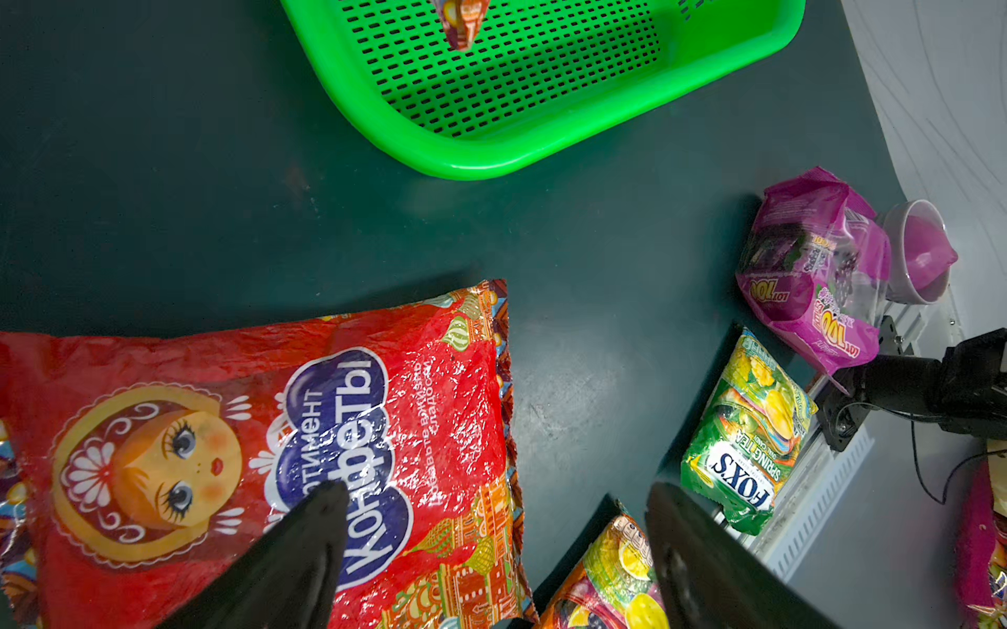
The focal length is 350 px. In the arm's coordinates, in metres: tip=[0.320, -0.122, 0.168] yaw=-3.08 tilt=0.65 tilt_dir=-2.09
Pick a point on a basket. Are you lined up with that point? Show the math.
Basket: pixel (568, 66)
Where the gripper would land if it went straight down: (420, 413)
Offset right in the image ≈ 0.126 m
Offset up in the image ≈ 0.250 m
Image right, in the arm's axes = (cos(yaw), sin(yaw)) = (cos(-3.08), sin(-3.08)) = (-0.998, -0.062)
Image up, in the arm's axes = (-sin(yaw), cos(yaw)) = (0.062, -0.998)
Move = offset right · image right + offset up · image up = 0.126 · (-0.998, -0.062) + 0.250 · (0.062, -0.998) = (-0.110, -0.257) m
Goal = tip + move = (0.320, -0.122) + (-0.110, -0.257) = (0.210, -0.379) m
Distance to move = √((-0.110)² + (-0.257)²) = 0.280 m
Lined up (within 0.02 m)? 0.280 ≥ 0.02, so no
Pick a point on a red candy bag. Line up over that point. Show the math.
Red candy bag: pixel (173, 442)
Where the gripper would land if it went straight down: (420, 413)
Offset right in the image ≈ -0.107 m
Offset up in the image ≈ 0.000 m
Image right, in the arm's axes = (cos(yaw), sin(yaw)) = (cos(-3.08), sin(-3.08)) = (-0.998, -0.062)
Image up, in the arm's axes = (-sin(yaw), cos(yaw)) = (0.062, -0.998)
Move = offset right · image right + offset up · image up = -0.107 · (-0.998, -0.062) + 0.000 · (0.062, -0.998) = (0.107, 0.007) m
Goal = tip + move = (0.320, -0.122) + (0.107, 0.007) = (0.427, -0.115) m
Distance to move = √(0.107² + 0.007²) = 0.107 m
Lined up before moving (within 0.02 m)? 0.107 ≥ 0.02, so no
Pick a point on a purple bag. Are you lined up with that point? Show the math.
Purple bag: pixel (816, 258)
Where the gripper would land if it went straight down: (420, 413)
Offset right in the image ≈ 0.344 m
Offset up in the image ≈ 0.103 m
Image right, in the arm's axes = (cos(yaw), sin(yaw)) = (cos(-3.08), sin(-3.08)) = (-0.998, -0.062)
Image up, in the arm's axes = (-sin(yaw), cos(yaw)) = (0.062, -0.998)
Move = offset right · image right + offset up · image up = 0.344 · (-0.998, -0.062) + 0.103 · (0.062, -0.998) = (-0.337, -0.124) m
Goal = tip + move = (0.320, -0.122) + (-0.337, -0.124) = (-0.017, -0.246) m
Distance to move = √((-0.337)² + (-0.124)²) = 0.359 m
Lined up (within 0.02 m)? 0.359 ≥ 0.02, so no
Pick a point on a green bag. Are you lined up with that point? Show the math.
Green bag: pixel (742, 451)
Where the gripper would land if it went straight down: (420, 413)
Offset right in the image ≈ 0.298 m
Offset up in the image ≈ -0.060 m
Image right, in the arm's axes = (cos(yaw), sin(yaw)) = (cos(-3.08), sin(-3.08)) = (-0.998, -0.062)
Image up, in the arm's axes = (-sin(yaw), cos(yaw)) = (0.062, -0.998)
Move = offset right · image right + offset up · image up = 0.298 · (-0.998, -0.062) + (-0.060) · (0.062, -0.998) = (-0.301, 0.041) m
Goal = tip + move = (0.320, -0.122) + (-0.301, 0.041) = (0.019, -0.081) m
Distance to move = √((-0.301)² + 0.041²) = 0.304 m
Lined up (within 0.02 m)? 0.304 ≥ 0.02, so no
